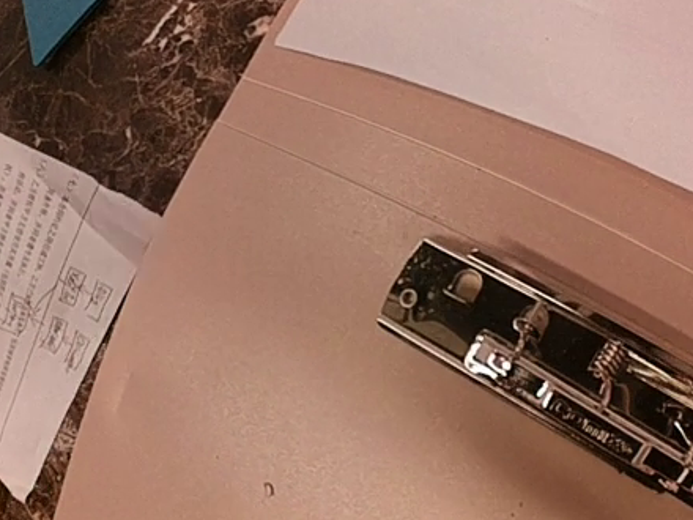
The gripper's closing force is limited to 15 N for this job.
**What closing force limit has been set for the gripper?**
The gripper's closing force is limited to 15 N.

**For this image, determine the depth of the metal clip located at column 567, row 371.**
Around 13.0cm.

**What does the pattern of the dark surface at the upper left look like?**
It has a marble-like pattern of light veins and blotches on dark brown.

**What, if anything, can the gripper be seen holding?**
Nothing visible

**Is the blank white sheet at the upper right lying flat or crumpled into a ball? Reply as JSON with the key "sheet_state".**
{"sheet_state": "flat"}

